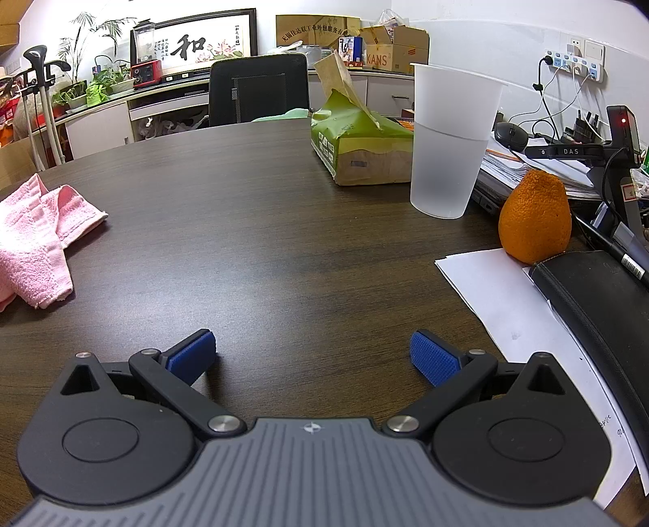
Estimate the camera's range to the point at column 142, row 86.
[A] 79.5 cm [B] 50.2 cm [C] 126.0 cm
C
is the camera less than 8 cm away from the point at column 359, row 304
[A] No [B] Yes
A
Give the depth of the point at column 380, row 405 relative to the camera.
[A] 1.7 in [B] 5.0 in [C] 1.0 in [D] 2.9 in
B
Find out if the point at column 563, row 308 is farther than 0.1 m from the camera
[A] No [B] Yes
B
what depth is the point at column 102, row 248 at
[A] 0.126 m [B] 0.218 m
B
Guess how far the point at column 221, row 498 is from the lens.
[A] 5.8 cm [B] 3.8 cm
B
